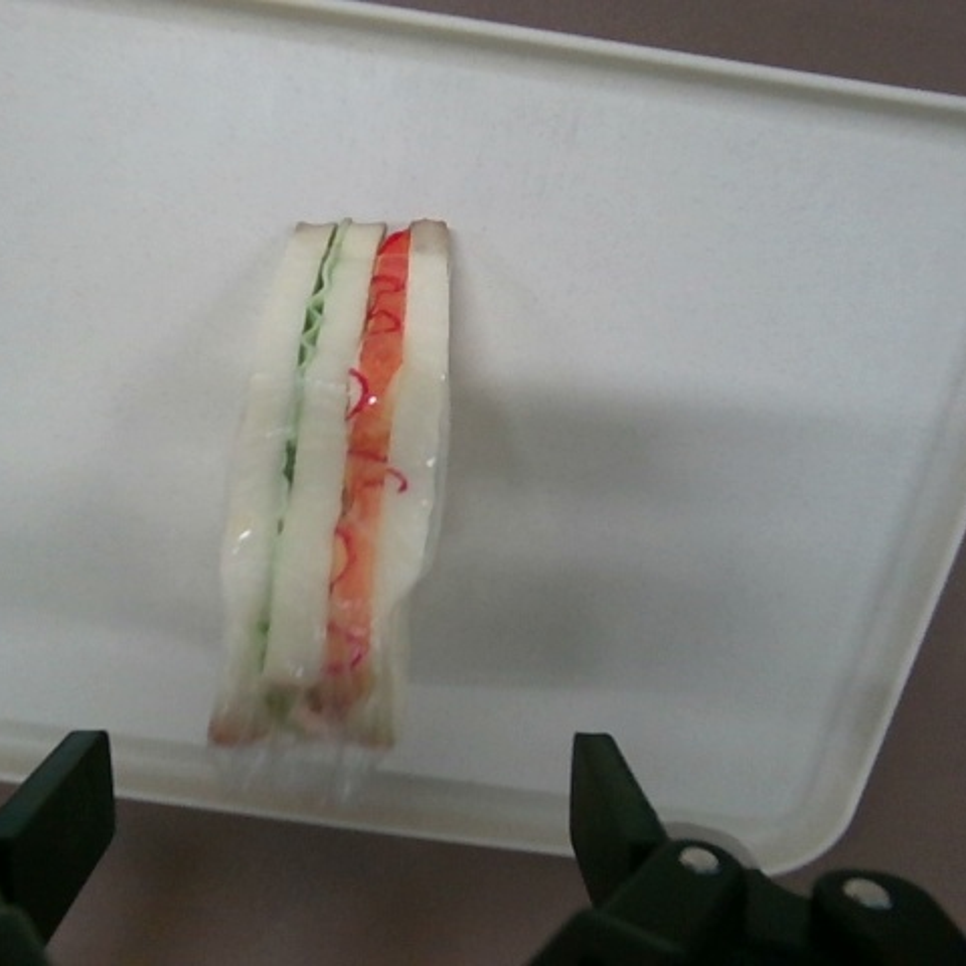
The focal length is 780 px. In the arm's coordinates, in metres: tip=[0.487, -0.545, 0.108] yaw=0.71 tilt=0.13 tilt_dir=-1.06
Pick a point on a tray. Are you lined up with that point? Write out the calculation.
Tray: pixel (751, 290)
Spot straight below the gripper: (351, 723)
Gap right in the image ≈ 0.117 m
Gap up in the image ≈ 0.088 m
Image right, in the arm's axes = (cos(yaw), sin(yaw)) = (cos(0.71), sin(0.71)) = (0.758, 0.652)
Image up, in the arm's axes = (-sin(yaw), cos(yaw)) = (-0.652, 0.758)
Move = gap right × image right + gap up × image up = 0.117 × (0.758, 0.652) + 0.088 × (-0.652, 0.758) = (0.031, 0.143) m
Goal = tip + move = (0.487, -0.545) + (0.031, 0.143) = (0.518, -0.402) m
Distance to move = √(0.031² + 0.143²) = 0.146 m
Lined up (within 0.02 m)? 0.146 ≥ 0.02, so no
